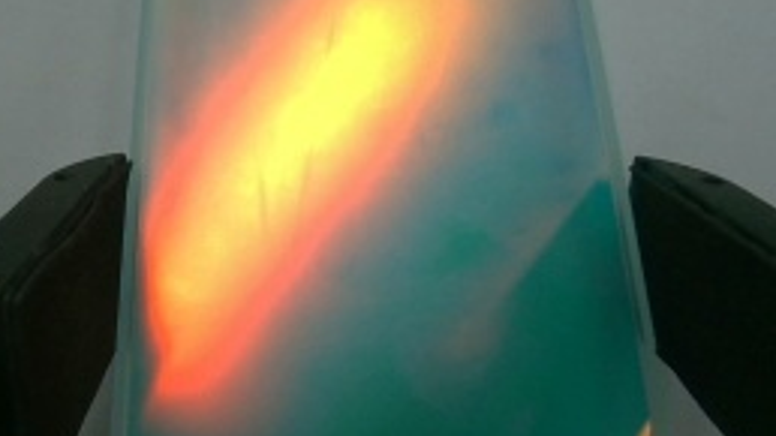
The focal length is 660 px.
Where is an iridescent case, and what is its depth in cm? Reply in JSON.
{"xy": [380, 323], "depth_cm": 8.3}
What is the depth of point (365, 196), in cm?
8.8
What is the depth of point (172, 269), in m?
0.085
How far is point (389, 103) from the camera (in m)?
0.092
